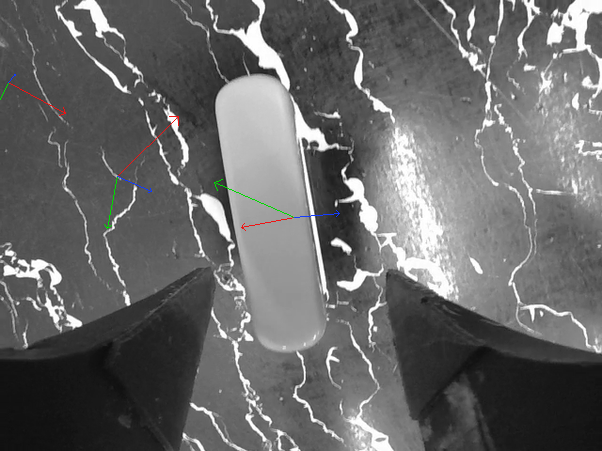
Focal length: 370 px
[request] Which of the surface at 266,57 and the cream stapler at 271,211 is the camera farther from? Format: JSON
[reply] {"value": "surface at 266,57"}
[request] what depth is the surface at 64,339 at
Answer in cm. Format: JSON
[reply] {"value_cm": 7.6}
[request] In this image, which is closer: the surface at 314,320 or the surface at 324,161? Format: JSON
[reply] {"value": "surface at 314,320"}
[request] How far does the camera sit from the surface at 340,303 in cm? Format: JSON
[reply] {"value_cm": 19.4}
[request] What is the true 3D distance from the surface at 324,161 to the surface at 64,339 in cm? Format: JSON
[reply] {"value_cm": 12.6}
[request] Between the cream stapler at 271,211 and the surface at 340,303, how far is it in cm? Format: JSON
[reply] {"value_cm": 8.2}
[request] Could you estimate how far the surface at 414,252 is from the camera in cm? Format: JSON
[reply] {"value_cm": 18.4}
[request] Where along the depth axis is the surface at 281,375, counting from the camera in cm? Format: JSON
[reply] {"value_cm": 20.9}
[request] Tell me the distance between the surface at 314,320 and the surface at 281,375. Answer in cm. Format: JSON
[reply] {"value_cm": 8.7}
